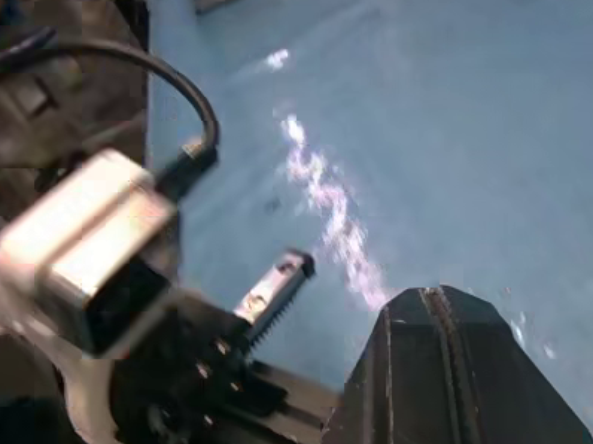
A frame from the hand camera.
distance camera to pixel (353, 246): 0.287 m.
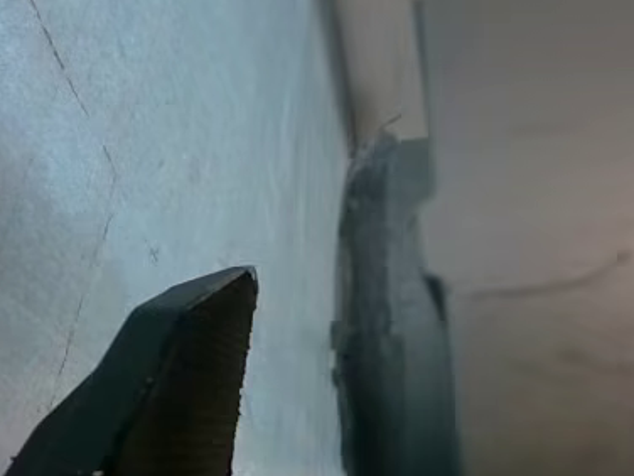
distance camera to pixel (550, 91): 0.066 m.
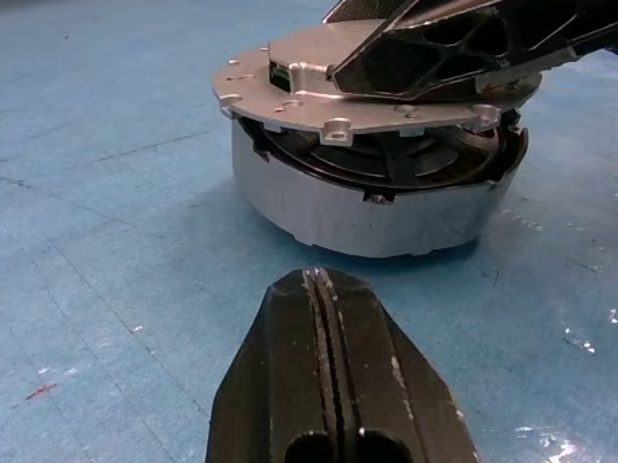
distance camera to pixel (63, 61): 0.328 m.
